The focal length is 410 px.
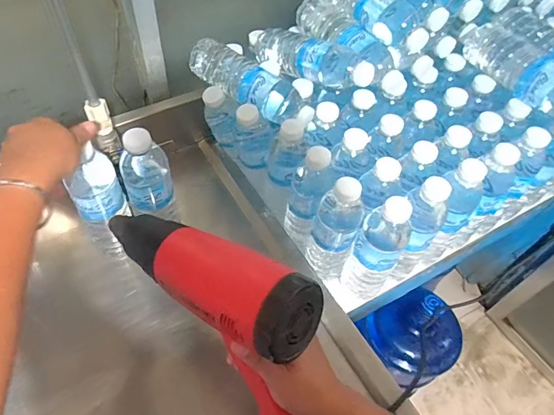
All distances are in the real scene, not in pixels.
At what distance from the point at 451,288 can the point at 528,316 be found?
1.081ft

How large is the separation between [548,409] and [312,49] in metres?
1.449

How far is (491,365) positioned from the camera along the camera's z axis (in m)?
1.438

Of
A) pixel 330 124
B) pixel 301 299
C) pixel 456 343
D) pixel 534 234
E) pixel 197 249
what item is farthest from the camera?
pixel 534 234

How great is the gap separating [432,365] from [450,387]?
40.8 cm

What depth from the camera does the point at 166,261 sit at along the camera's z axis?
37.4 centimetres

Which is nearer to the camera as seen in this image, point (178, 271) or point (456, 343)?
point (178, 271)

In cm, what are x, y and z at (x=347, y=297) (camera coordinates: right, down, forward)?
(10.7, 13.8, 63.1)

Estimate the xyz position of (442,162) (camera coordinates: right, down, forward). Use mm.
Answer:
(219, -60, 558)

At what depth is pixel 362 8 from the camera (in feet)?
1.920

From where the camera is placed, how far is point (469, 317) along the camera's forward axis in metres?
1.503

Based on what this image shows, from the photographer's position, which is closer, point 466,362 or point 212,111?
point 212,111

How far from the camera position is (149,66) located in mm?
675

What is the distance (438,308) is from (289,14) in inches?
30.11

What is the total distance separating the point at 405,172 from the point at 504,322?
1.204 metres

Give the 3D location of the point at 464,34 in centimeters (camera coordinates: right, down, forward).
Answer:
(30.0, -27.7, 67.4)

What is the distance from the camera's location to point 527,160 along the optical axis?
59.7 cm

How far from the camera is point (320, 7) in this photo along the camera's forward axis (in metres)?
0.645

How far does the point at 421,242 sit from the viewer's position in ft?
1.811

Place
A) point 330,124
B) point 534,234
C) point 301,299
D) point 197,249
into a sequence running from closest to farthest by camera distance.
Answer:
1. point 301,299
2. point 197,249
3. point 330,124
4. point 534,234

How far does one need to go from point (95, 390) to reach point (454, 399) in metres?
1.151

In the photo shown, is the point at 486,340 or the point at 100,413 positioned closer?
the point at 100,413

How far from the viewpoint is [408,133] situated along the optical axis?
1.982ft
